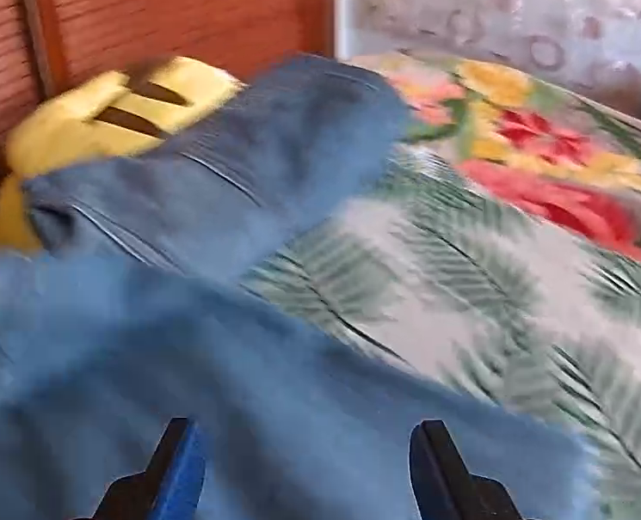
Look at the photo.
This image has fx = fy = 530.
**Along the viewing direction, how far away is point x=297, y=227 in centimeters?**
39.5 cm.

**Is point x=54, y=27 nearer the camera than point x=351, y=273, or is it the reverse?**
Point x=351, y=273.

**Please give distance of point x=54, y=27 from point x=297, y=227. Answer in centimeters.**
55.5 cm.

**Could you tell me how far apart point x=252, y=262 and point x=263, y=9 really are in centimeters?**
85.0 cm.

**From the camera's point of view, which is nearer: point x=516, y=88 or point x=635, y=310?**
Point x=635, y=310.

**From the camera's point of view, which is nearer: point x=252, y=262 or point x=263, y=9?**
Point x=252, y=262.

